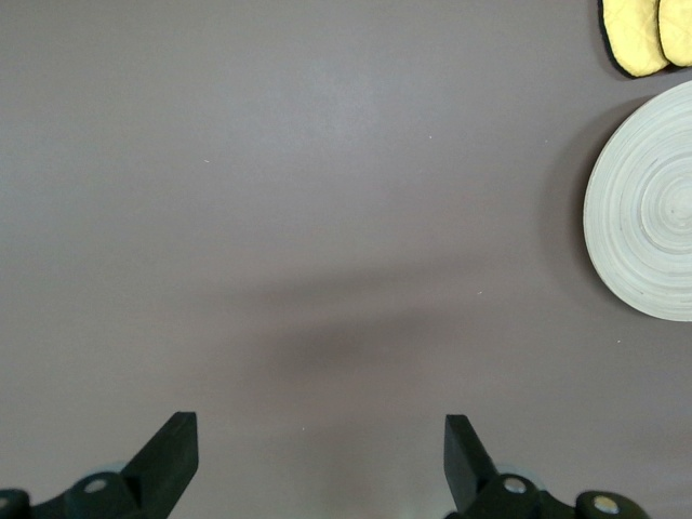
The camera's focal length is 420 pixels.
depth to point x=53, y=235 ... 53.7 cm
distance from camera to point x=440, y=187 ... 53.1 cm
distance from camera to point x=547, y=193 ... 53.5 cm
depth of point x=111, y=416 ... 58.9 cm
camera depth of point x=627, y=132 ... 50.0 cm
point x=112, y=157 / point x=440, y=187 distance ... 41.2 cm
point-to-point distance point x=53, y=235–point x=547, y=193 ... 63.9 cm
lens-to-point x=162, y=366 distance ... 57.4 cm
